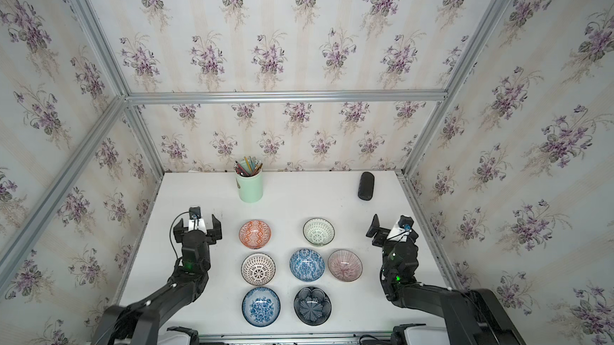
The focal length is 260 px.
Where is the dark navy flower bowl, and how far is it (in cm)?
(313, 306), 82.6 cm
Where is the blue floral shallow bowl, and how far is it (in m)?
(261, 306), 0.833 m
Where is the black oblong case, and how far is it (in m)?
(367, 181), 1.183 m
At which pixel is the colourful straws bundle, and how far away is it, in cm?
(249, 166), 107.2 cm
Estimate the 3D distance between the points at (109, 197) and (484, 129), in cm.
128.5
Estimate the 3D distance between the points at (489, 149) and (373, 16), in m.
0.559
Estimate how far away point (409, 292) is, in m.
0.623
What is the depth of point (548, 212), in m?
0.658
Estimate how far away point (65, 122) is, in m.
0.715
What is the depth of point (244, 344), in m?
0.782
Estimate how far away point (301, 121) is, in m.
1.090
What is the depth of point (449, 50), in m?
0.873
